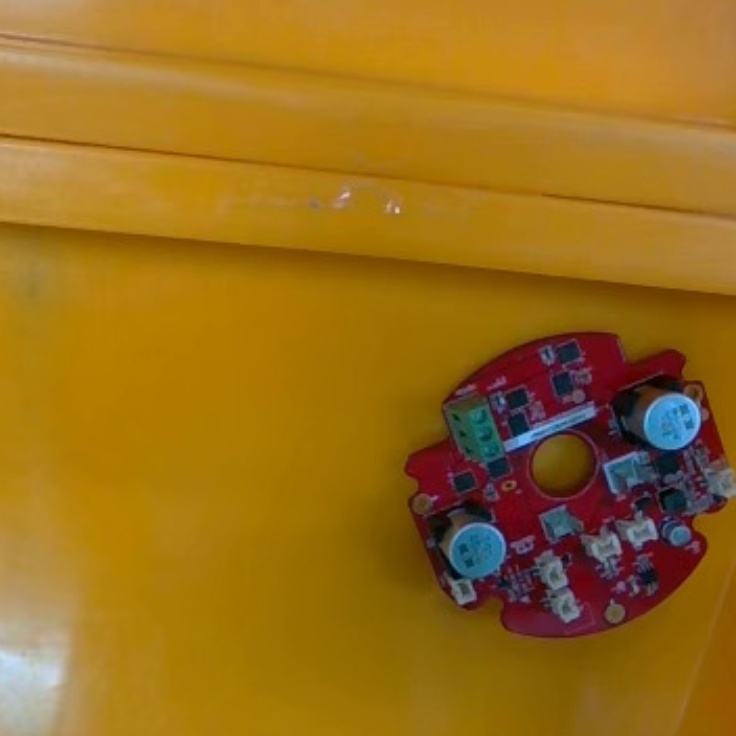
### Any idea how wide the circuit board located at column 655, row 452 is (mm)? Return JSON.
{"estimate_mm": 89}

